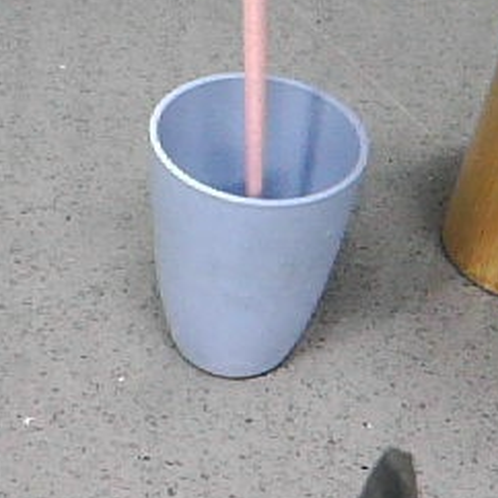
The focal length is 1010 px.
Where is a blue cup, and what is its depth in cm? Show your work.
Position in the image: (243, 262)
Endpoints: (155, 226), (344, 226)
Apparent size = 344 − 155 = 189 px
Actual size ≈ 6.9 cm
Depth = focal length × actual size / apparent size = 1010 × 6.9 / 189 = 36.9 cm
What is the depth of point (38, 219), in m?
0.479
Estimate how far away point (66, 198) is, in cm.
49.1
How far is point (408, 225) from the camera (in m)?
0.500
